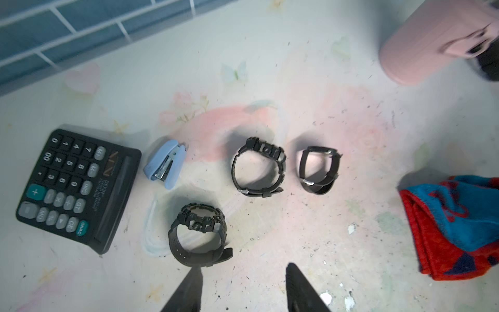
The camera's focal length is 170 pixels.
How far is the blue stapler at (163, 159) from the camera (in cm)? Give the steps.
Real size ≈ 3.8 cm
Endpoints: (154, 154), (180, 169)
Size in pixels = √((180 - 154)² + (169 - 154)²) = 30 px
Distance from the camera = focal length · real size / size in pixels = 170 · 3.8 / 30 = 21.5 cm
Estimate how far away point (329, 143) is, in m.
0.274
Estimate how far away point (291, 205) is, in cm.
25.4
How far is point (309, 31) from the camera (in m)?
0.303
